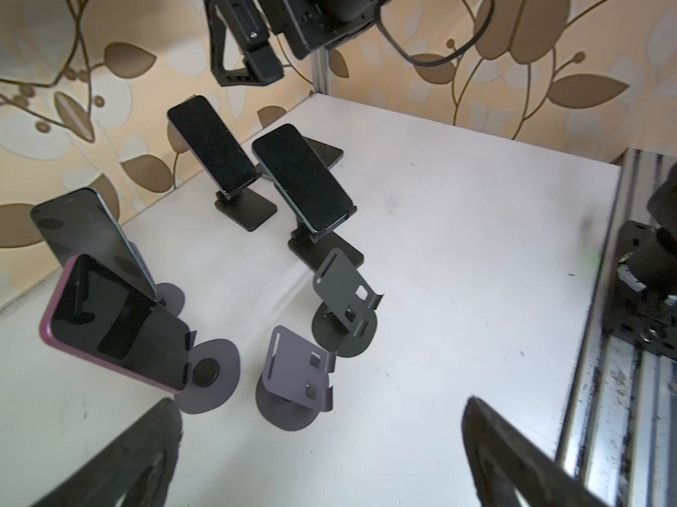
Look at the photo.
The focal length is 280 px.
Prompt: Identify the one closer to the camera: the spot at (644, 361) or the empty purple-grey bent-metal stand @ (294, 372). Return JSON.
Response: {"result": "empty purple-grey bent-metal stand @ (294, 372)"}

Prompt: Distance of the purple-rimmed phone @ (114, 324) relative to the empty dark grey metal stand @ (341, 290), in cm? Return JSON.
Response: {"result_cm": 20.7}

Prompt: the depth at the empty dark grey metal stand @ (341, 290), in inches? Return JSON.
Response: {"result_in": 12.3}

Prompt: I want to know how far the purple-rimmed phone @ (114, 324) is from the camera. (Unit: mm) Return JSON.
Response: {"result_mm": 221}

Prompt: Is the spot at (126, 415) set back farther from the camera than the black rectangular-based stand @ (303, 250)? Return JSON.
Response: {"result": false}

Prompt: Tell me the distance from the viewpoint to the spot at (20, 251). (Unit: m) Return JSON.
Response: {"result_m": 0.442}

